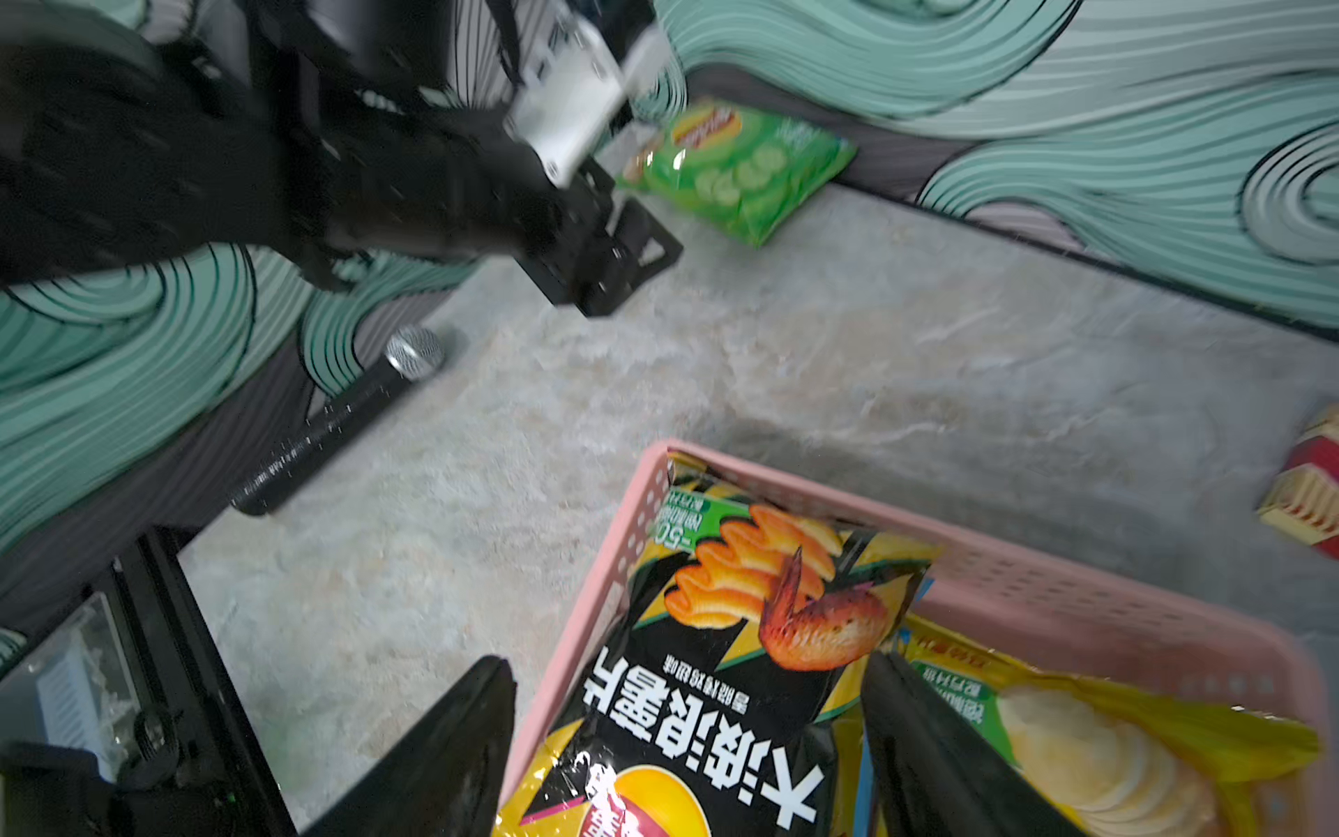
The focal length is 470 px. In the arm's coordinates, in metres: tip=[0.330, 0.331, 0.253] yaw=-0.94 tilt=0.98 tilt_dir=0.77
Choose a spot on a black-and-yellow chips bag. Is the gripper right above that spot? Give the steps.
Black-and-yellow chips bag: pixel (724, 696)
Where the gripper would land: (743, 687)
Gap right in the image ≈ -0.009 m
Gap up in the image ≈ -0.004 m
Image right, in the arm's axes = (cos(yaw), sin(yaw)) = (cos(-0.94), sin(-0.94)) = (0.590, -0.808)
Image up, in the arm's axes = (-sin(yaw), cos(yaw)) = (0.808, 0.590)
Move = gap right × image right + gap up × image up = -0.009 × (0.590, -0.808) + (-0.004) × (0.808, 0.590) = (-0.009, 0.005) m
New position = tip + move = (0.330, 0.331) + (-0.009, 0.005) = (0.321, 0.336) m
Distance to move = √((-0.009)² + 0.005²) = 0.010 m
Lined up (within 0.02 m)? 0.010 < 0.02, so yes
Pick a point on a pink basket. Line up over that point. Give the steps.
Pink basket: pixel (1086, 586)
Where the gripper would land: (743, 687)
Gap right in the image ≈ 0.178 m
Gap up in the image ≈ 0.045 m
Image right, in the arm's axes = (cos(yaw), sin(yaw)) = (cos(-0.94), sin(-0.94)) = (0.590, -0.808)
Image up, in the arm's axes = (-sin(yaw), cos(yaw)) = (0.808, 0.590)
Move = gap right × image right + gap up × image up = 0.178 × (0.590, -0.808) + 0.045 × (0.808, 0.590) = (0.141, -0.117) m
New position = tip + move = (0.330, 0.331) + (0.141, -0.117) = (0.471, 0.214) m
Distance to move = √(0.141² + (-0.117)²) = 0.183 m
Lined up before moving (within 0.02 m)? 0.183 ≥ 0.02, so no
